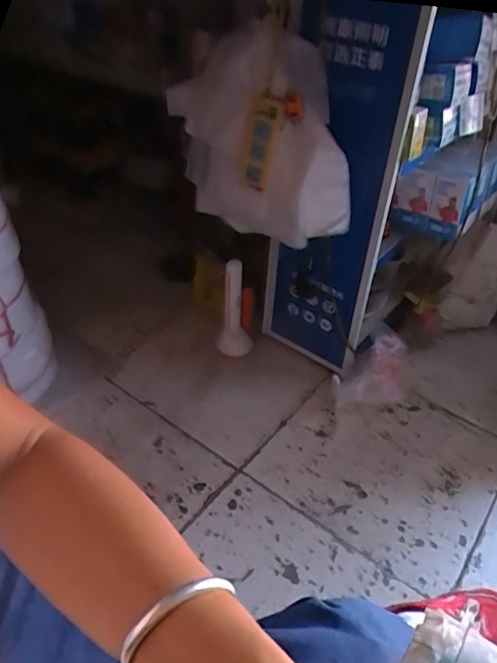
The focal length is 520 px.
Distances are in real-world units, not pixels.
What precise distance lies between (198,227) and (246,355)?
15.90 inches

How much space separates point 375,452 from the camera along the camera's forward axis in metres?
1.244

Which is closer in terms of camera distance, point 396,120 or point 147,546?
point 147,546

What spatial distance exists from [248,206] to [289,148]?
0.512 ft

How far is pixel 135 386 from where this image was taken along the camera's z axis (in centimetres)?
135.2

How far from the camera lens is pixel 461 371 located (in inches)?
57.23

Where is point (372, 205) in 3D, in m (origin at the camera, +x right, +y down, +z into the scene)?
(0.304, -0.309, 1.272)

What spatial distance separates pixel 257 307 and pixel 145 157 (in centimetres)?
71.7

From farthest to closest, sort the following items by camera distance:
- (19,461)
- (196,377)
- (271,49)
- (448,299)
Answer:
(448,299) > (196,377) > (271,49) > (19,461)

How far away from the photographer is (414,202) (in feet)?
3.874

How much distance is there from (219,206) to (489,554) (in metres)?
0.942

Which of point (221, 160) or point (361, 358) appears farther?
point (361, 358)

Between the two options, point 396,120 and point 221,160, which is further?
point 396,120

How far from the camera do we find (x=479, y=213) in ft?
4.136

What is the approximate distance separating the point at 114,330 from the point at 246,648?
52.04 inches

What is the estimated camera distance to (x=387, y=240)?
1.287 m

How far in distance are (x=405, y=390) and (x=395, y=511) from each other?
37.7 cm

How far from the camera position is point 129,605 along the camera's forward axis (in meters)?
0.269

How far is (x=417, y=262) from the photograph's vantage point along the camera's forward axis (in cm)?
144.6

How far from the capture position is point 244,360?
1.436 metres

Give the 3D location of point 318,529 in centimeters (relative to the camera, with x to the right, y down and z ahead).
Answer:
(14.8, 42.1, 110.3)

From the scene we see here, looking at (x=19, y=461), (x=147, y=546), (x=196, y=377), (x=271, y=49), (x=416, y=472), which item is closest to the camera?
(x=147, y=546)

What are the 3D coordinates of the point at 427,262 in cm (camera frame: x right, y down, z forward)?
(49.7, -19.2, 144.2)
